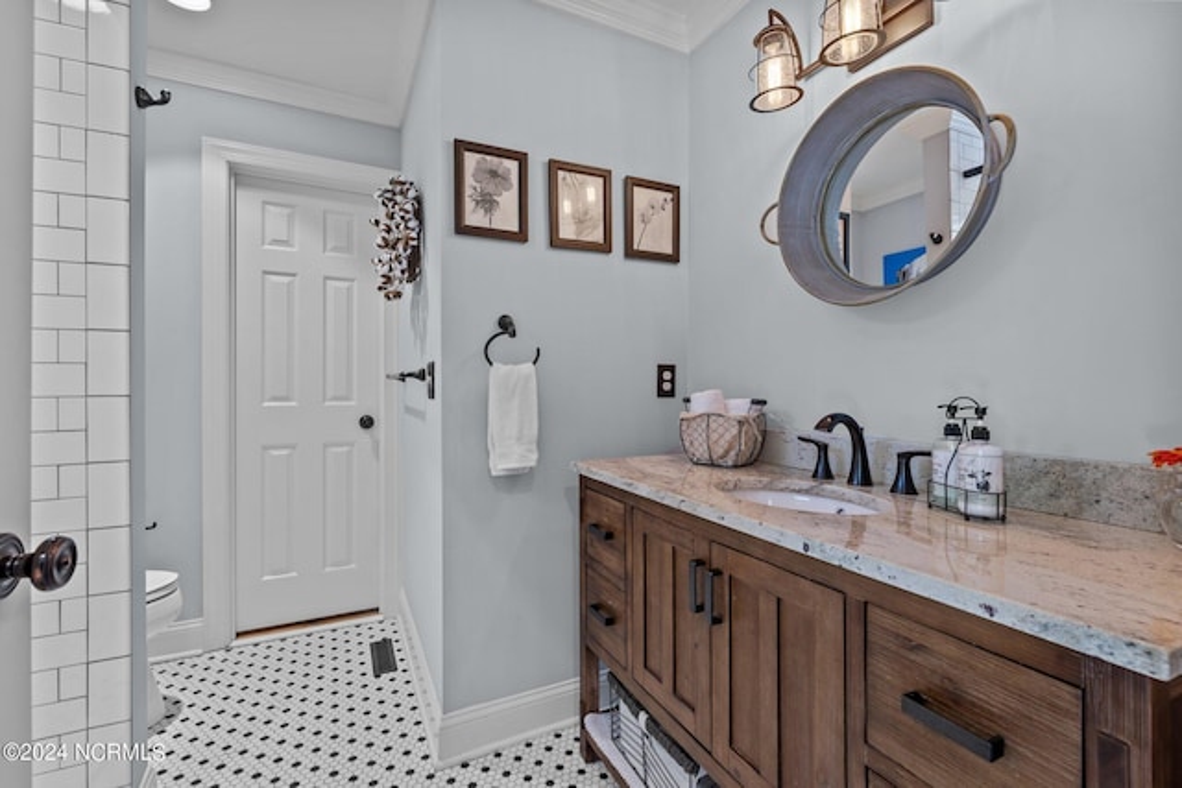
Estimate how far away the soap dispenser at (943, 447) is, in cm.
108.9
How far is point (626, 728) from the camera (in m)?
1.466
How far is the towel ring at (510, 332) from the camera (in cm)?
174.5
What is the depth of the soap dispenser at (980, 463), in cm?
99.0
